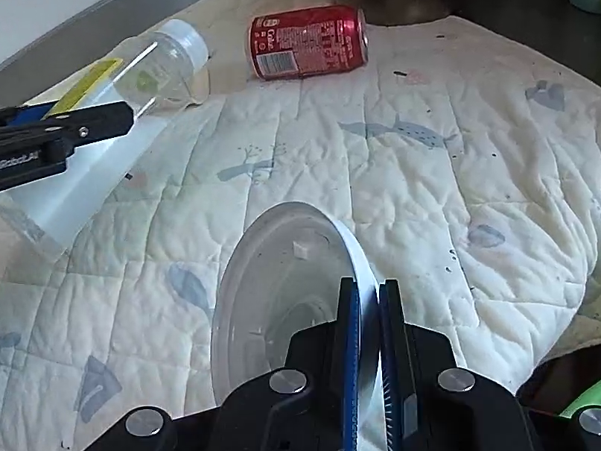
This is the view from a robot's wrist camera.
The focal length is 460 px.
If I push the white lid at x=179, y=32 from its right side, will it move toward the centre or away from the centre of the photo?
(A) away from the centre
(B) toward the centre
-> A
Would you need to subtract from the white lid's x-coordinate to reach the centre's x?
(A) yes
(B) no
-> B
